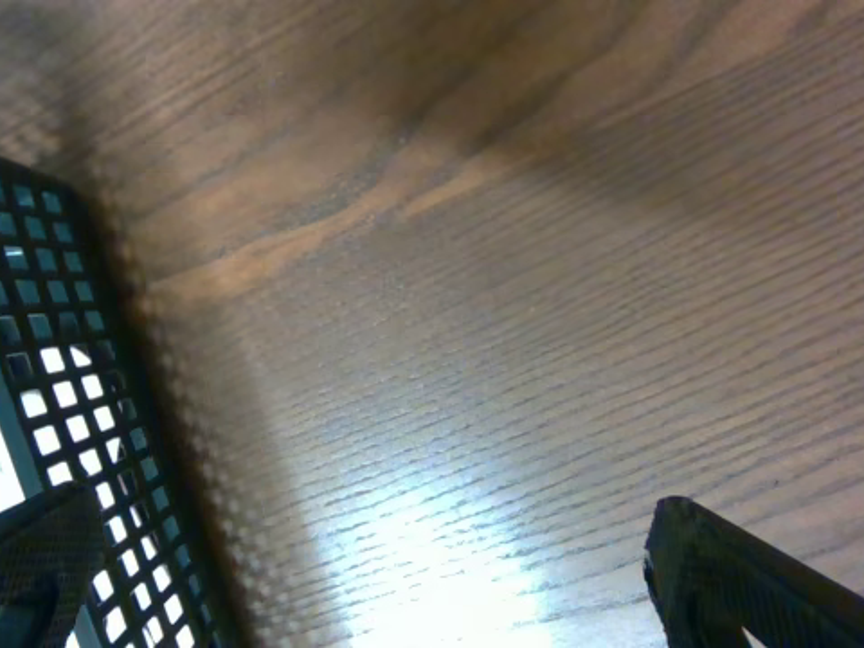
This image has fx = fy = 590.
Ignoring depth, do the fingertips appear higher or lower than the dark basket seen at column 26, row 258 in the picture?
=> lower
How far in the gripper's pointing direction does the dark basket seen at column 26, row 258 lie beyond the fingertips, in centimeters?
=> approx. 11.6 centimeters
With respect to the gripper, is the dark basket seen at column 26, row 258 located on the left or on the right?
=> left
